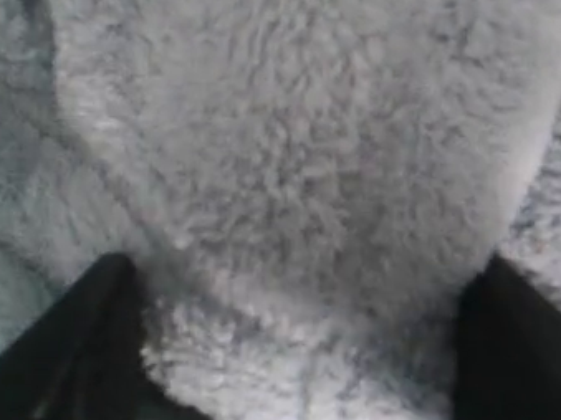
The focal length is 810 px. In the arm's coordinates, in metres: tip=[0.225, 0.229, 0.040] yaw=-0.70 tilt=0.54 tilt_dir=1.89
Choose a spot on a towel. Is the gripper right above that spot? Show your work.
Towel: pixel (298, 19)
Going straight down, the gripper lands at: (290, 308)
Gap right in the image ≈ 0.006 m
Gap up in the image ≈ 0.043 m
Image right, in the arm's axes = (cos(yaw), sin(yaw)) = (cos(-0.70), sin(-0.70)) = (0.765, -0.644)
Image up, in the arm's axes = (-sin(yaw), cos(yaw)) = (0.644, 0.765)
Move = gap right · image right + gap up · image up = 0.006 · (0.765, -0.644) + 0.043 · (0.644, 0.765) = (0.032, 0.029) m
New position = tip + move = (0.225, 0.229) + (0.032, 0.029) = (0.257, 0.258) m
Distance to move = √(0.032² + 0.029²) = 0.043 m
Lined up (within 0.02 m)? 0.043 ≥ 0.02, so no
